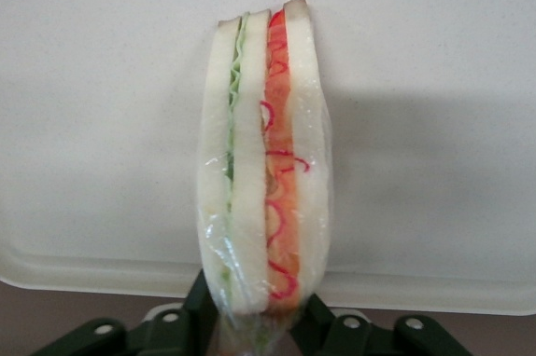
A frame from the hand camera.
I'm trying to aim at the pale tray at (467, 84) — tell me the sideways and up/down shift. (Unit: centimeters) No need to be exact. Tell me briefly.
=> 11 cm to the right and 9 cm up, roughly.
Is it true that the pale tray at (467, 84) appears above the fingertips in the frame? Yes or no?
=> Yes.
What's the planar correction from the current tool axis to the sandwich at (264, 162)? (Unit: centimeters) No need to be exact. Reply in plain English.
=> 1 cm to the right and 6 cm up, then it's aligned.
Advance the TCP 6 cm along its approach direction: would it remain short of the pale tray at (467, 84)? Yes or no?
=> No.
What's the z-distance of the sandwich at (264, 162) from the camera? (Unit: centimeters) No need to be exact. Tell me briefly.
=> 12 cm, roughly.
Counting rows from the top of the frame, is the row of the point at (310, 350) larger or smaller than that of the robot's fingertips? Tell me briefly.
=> The row number is larger for the point at (310, 350).
